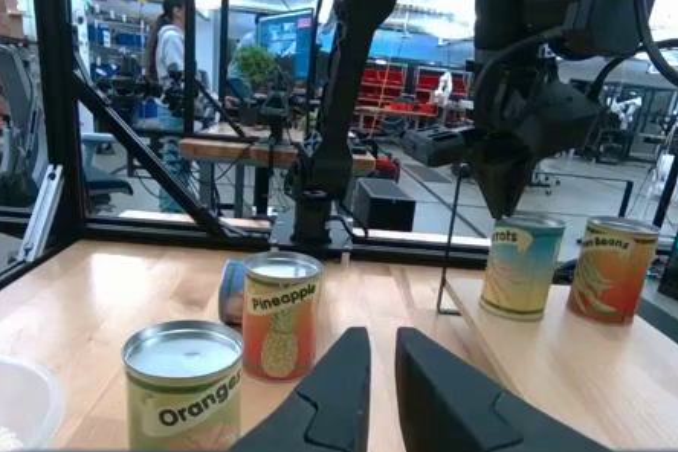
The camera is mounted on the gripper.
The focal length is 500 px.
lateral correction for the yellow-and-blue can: right
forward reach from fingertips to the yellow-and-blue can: 0.353 metres
